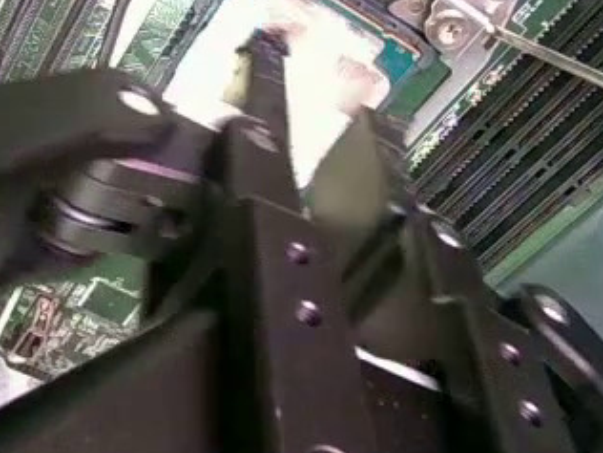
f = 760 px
Query: is the spot at pixel (x=499, y=331) further away than 50 millimetres from cam
True or false?
Result: True.
Query: which is nearer, the spot at pixel (x=94, y=385) or the spot at pixel (x=92, y=33)
Result: spot at pixel (x=94, y=385)
Query: Work out how far the spot at pixel (x=52, y=171) is from the camera's viewpoint. In mm, please.
Result: 92
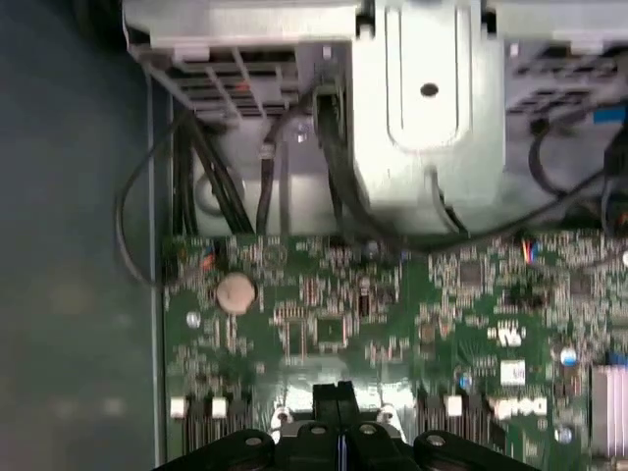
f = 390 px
Query: is the spot at pixel (x=493, y=336) further away than 100 millimetres from cam
True or false?
Result: True.
Query: which is nearer, the spot at pixel (x=31, y=107) or the spot at pixel (x=291, y=363)
Result: spot at pixel (x=31, y=107)
Query: Work out how far the spot at pixel (x=235, y=368) is from the camera's viewpoint. In mm, please.
Result: 206
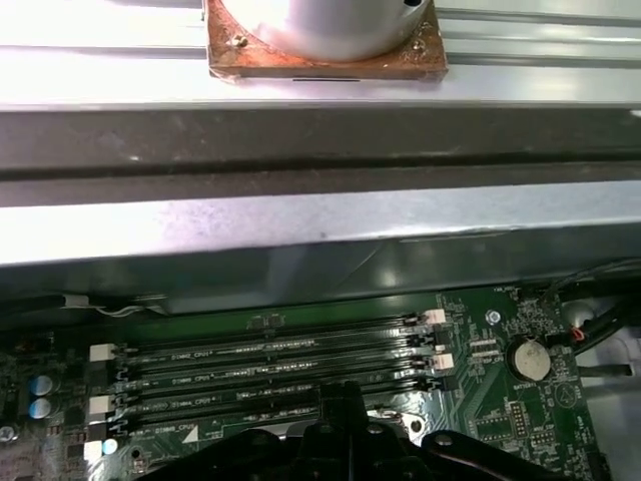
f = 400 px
Query: is the spot at pixel (x=247, y=283) further away than 300 millimetres from cam
True or false?
Result: False.
Query: which is nearer, the spot at pixel (x=476, y=31) or the spot at pixel (x=167, y=460)
Result: spot at pixel (x=167, y=460)
Query: Work out how far the spot at pixel (x=493, y=17) is from the camera's viewpoint. In mm, please.
Result: 295
